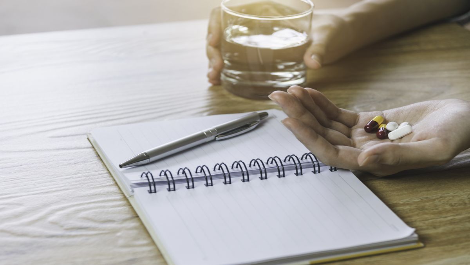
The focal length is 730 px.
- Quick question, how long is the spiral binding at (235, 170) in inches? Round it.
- Approx. 4 in.
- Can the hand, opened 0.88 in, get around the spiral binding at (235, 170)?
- Yes.
